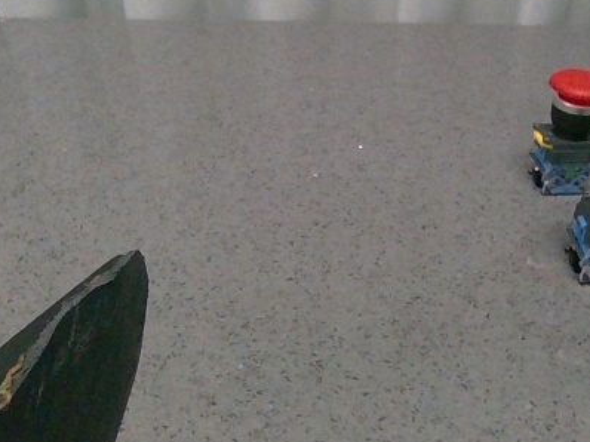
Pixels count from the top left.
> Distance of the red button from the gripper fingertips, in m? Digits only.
0.292
